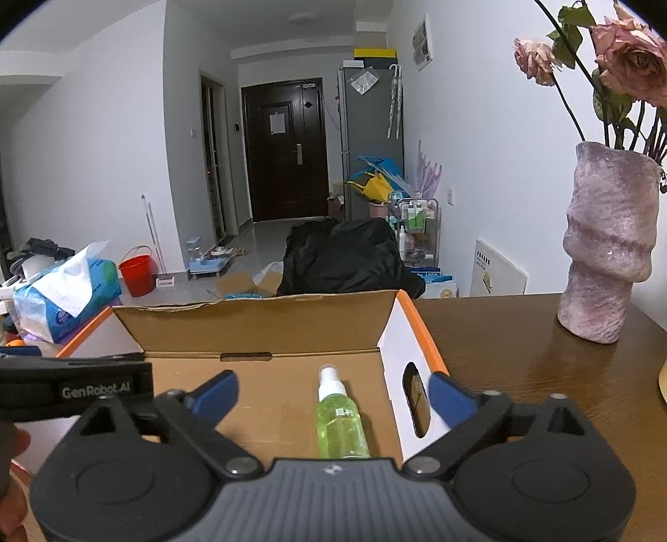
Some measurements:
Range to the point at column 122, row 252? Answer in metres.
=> around 2.372 metres
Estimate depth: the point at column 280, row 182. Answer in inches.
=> around 167.3 inches
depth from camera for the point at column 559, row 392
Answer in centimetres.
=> around 23.6 centimetres
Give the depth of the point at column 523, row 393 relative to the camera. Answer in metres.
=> around 0.244 metres
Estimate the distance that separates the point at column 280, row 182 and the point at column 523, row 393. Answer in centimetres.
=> around 450.0 centimetres
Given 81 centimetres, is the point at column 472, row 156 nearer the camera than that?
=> no
